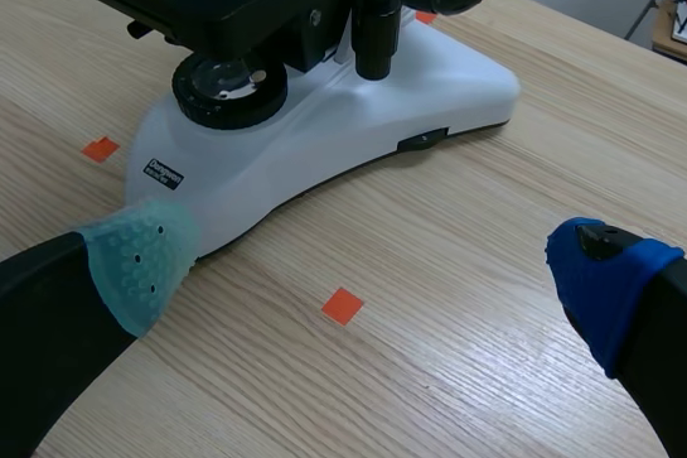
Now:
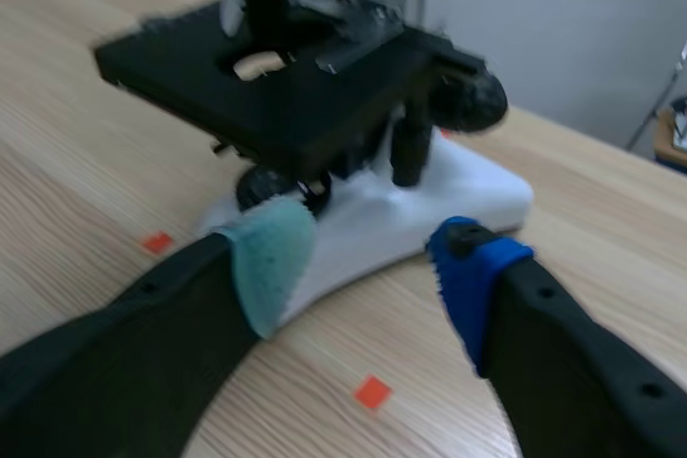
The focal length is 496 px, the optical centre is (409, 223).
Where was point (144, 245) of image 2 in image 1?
[84, 152]
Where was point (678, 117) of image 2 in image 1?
[680, 6]
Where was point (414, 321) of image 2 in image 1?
[386, 228]
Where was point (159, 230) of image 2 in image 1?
[100, 134]
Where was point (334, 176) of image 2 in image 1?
[290, 68]
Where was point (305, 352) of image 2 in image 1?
[268, 264]
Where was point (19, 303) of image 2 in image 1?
out of view
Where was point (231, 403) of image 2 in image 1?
[187, 319]
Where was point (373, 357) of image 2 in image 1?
[342, 268]
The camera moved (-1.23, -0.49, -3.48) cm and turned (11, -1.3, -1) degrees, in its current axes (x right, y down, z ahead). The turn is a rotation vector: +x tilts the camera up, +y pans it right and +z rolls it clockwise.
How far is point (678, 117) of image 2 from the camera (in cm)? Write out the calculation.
Match in image 1: (680, 6)
Lens distortion: small
Without the rotation = (680, 6) rotated by (-11, 1.3, 1) degrees = (680, 114)
Shift in y = 114 - 117 = -3 px, too small to triangulate
Estimated depth ~ 116.1 cm
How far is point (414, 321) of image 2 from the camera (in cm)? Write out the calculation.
Match in image 1: (386, 228)
Lens distortion: small
Without the rotation = (386, 228) rotated by (-11, 1.3, 1) degrees = (396, 324)
Shift in x = 396 - 414 = -18 px
Pixels from centre = 396 - 409 = -13 px
Depth = (focal length * move right - pixels from centre * move ahead) / shift = (496 * (-1.23) - (-13) * (-3.48)) / (-18) = (-610.08 - 45.24) / (-18) = -655.32 / (-18) = 36.4 cm
